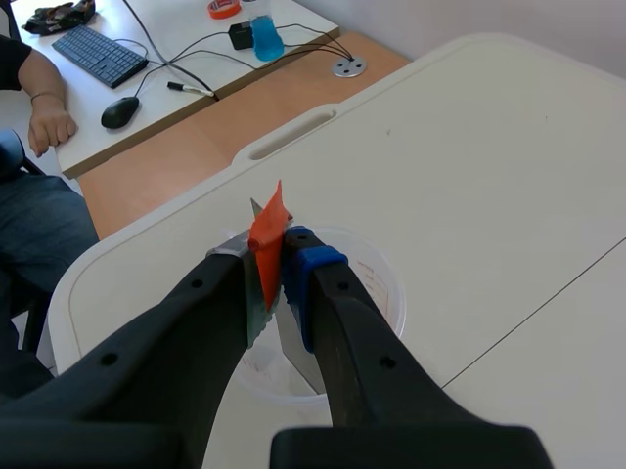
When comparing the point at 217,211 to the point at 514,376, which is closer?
the point at 514,376

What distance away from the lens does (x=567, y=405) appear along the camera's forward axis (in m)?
0.216

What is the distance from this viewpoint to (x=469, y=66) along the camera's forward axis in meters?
0.405

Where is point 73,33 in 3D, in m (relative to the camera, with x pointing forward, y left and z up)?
(1.123, 0.728, 0.593)

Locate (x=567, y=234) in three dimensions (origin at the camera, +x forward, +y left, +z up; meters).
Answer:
(0.276, -0.182, -0.002)

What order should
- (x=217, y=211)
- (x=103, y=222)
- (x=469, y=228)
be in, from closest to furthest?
(x=469, y=228) < (x=217, y=211) < (x=103, y=222)

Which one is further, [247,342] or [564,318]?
[564,318]

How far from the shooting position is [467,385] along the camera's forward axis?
0.761 ft

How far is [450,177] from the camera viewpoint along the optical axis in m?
0.326

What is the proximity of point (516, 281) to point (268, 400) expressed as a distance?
18.6 cm

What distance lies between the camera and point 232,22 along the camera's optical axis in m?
1.012

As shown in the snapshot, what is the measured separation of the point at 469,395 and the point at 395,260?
0.104m

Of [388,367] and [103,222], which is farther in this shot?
[103,222]

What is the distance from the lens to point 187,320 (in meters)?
0.078

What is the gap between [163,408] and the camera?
0.070 meters

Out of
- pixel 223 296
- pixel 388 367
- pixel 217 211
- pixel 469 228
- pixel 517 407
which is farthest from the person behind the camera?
pixel 217 211

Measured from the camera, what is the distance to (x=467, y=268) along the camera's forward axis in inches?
10.86

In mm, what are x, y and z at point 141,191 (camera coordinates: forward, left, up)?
(714, 332, 76)

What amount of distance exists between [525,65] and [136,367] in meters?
0.453

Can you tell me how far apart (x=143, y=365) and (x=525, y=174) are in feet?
1.076

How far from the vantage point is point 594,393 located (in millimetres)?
218

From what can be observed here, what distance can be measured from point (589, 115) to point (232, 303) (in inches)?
14.82

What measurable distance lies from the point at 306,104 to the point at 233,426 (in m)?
0.664
